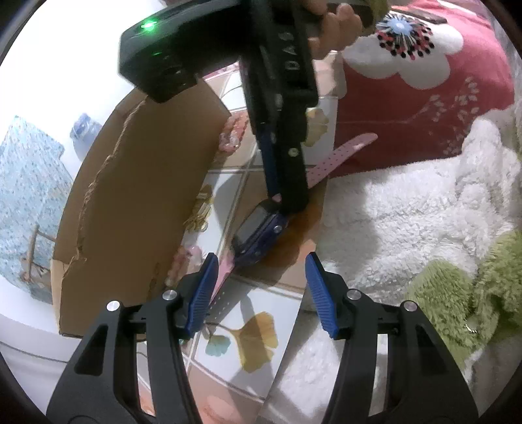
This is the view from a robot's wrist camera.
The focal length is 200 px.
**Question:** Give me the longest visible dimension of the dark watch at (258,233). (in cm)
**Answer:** The longest visible dimension of the dark watch at (258,233) is 5.2 centimetres.

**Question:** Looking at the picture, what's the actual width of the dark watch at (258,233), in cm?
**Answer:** The real-world width of the dark watch at (258,233) is close to 2.7 centimetres.

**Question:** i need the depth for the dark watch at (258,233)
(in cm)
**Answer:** The dark watch at (258,233) is at a depth of 13.7 centimetres.

